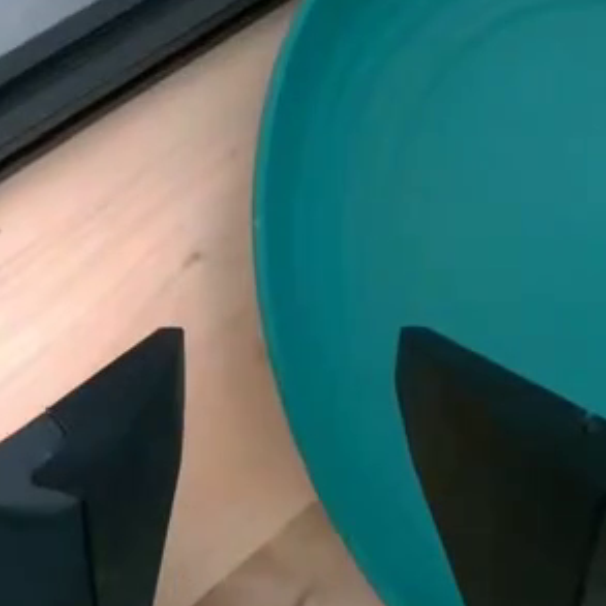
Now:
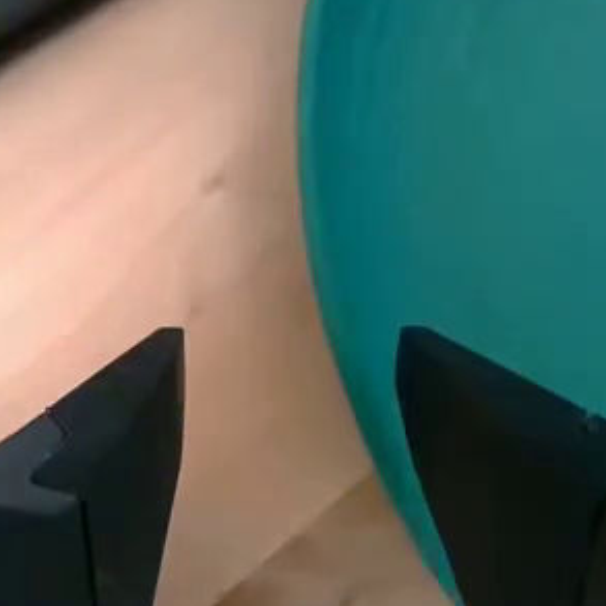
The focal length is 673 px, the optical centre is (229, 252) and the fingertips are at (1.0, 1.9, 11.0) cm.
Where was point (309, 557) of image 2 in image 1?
[269, 564]
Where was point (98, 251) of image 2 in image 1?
[99, 312]
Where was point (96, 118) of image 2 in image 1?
[96, 206]
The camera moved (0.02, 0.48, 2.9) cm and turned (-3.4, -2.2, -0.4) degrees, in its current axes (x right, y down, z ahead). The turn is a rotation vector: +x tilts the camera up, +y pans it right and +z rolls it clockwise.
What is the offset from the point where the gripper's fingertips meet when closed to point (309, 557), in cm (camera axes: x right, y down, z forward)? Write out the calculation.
Match in image 1: (269, 564)
Lens distortion: small
With the camera's turn undone = (269, 564) rotated by (3.4, 2.2, 0.4) degrees = (292, 518)
Disparity in y = 518 − 557 = -39 px
Pixels from centre = 518 − 252 = 266 px
Depth = (focal length × move down − pixels from centre × move ahead) / disparity = (673 × 0.48 − 266 × 2.9) / (-39) = (323.04 − 771.4) / (-39) = -448.36 / (-39) = 11.5 cm
Right of the camera = (x − centre x) × depth / focal length = (309 − 229) × 11.5 / 673 = 1.4 cm
Down from the camera = (y − centre y) × depth / focal length = (557 − 252) × 11.5 / 673 = 5.2 cm
From the fingertips = (right, down, depth) − fingertips = (1.4, 5.2, 11.5) − (1.0, 1.9, 11.0) = (0.4, 3.3, 0.5) cm
Is that point where the fingertips would close? no
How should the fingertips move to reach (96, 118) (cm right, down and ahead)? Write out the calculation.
Match in image 1: (96, 206)
Lens distortion: small
With the camera's turn undone = (96, 206) rotated by (3.4, 2.2, 0.4) degrees = (122, 165)
Disparity in y = 165 − 118 = 47 px
Pixels from centre = 165 − 252 = -87 px
Depth = (focal length × move down − pixels from centre × move ahead) / disparity = (673 × 0.48 − (-87) × 2.9) / 47 = (323.04 − (-252.3)) / 47 = 575.34 / 47 = 12.2 cm
Right of the camera = (x − centre x) × depth / focal length = (96 − 229) × 12.2 / 673 = -2.4 cm
Down from the camera = (y − centre y) × depth / focal length = (118 − 252) × 12.2 / 673 = -2.4 cm
From the fingertips = (right, down, depth) − fingertips = (-2.4, -2.4, 12.2) − (1.0, 1.9, 11.0) = (-3.4, -4.3, 1.2) cm
Is that point where the fingertips would close? no
